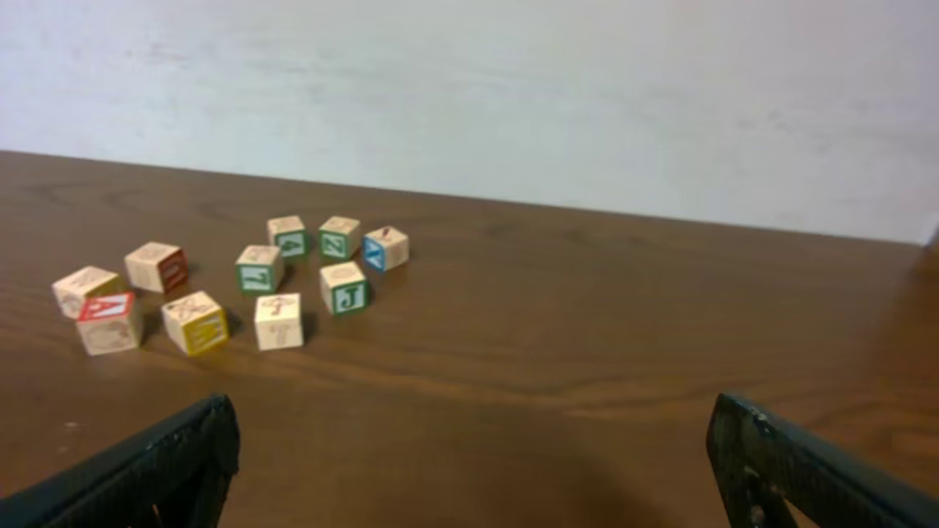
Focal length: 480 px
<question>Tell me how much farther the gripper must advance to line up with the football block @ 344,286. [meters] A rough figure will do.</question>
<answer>~0.26 m</answer>
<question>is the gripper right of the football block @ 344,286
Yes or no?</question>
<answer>yes</answer>
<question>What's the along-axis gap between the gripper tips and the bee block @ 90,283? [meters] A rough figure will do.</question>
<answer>~0.23 m</answer>
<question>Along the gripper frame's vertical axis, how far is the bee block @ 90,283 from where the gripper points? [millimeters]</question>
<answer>down: 87 mm</answer>
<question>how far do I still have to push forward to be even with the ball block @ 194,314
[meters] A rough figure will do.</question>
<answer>~0.21 m</answer>
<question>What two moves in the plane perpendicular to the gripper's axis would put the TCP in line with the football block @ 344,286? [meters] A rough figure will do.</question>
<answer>left: 0.10 m, then down: 0.10 m</answer>
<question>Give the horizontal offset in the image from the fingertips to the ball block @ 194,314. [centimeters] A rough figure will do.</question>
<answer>left: 19 cm</answer>
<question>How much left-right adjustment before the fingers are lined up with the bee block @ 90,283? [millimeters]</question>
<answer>left: 277 mm</answer>
